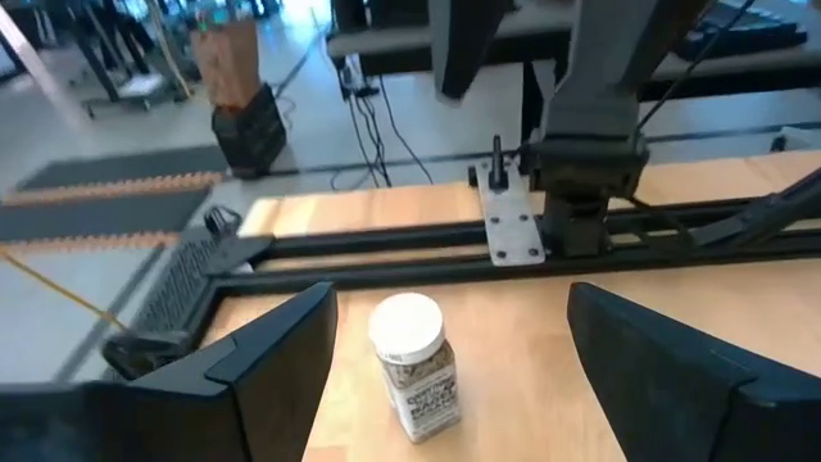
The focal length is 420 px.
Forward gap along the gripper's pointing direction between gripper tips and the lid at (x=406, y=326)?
11.5 centimeters

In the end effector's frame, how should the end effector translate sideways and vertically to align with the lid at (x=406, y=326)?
Left by 1.5 centimeters and down by 7.8 centimeters

